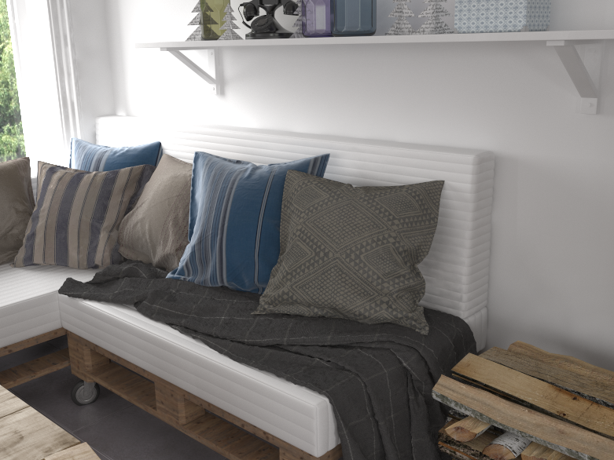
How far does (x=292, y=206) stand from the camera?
213 centimetres

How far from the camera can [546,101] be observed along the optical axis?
1927 millimetres

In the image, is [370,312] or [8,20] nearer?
[370,312]

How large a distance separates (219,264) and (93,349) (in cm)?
54

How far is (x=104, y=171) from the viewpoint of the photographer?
2.76m

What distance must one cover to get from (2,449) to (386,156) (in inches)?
53.2

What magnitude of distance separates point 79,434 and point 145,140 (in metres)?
1.30

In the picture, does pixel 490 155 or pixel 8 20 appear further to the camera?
pixel 8 20

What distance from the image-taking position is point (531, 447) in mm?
1529

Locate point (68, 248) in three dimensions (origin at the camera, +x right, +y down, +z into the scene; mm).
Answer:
(-900, 70, 2602)

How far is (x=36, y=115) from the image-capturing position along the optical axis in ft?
10.9

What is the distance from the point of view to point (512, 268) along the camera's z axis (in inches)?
82.8

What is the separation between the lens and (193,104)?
2.95 m

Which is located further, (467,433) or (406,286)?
(406,286)

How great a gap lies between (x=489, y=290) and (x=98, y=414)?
1394 mm

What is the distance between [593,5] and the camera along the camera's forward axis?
5.89ft

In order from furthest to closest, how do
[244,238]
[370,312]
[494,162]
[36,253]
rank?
[36,253]
[244,238]
[494,162]
[370,312]

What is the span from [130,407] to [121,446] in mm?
249

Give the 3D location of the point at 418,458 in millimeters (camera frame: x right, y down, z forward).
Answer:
(287, 591, 1807)

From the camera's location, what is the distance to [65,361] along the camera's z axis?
248 centimetres

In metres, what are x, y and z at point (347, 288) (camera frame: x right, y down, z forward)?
(0.11, 0.16, 1.93)

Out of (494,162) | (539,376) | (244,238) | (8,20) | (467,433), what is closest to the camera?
(467,433)

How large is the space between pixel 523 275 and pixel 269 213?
79 cm
